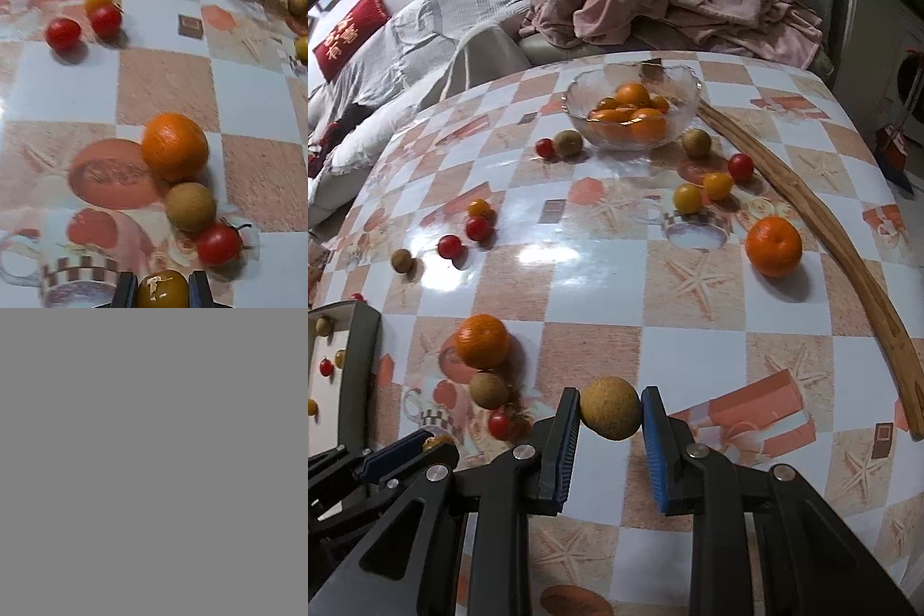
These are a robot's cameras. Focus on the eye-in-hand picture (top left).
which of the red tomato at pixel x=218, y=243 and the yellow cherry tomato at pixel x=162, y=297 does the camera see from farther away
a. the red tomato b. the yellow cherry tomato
a
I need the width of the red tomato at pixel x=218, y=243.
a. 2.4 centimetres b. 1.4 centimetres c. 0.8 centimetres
a
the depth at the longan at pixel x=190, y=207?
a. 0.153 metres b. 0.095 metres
a
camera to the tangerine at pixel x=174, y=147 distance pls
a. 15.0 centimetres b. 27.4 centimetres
a
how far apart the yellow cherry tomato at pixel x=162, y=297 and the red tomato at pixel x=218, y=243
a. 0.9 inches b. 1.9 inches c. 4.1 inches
b
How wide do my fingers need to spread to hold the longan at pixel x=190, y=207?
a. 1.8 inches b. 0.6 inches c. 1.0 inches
c
